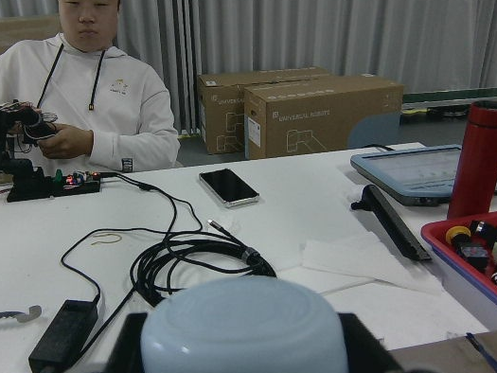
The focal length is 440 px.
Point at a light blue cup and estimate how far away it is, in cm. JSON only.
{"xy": [247, 338], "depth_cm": 11.1}
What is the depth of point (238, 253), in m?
0.728
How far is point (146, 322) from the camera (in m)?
0.129
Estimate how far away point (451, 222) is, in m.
0.734
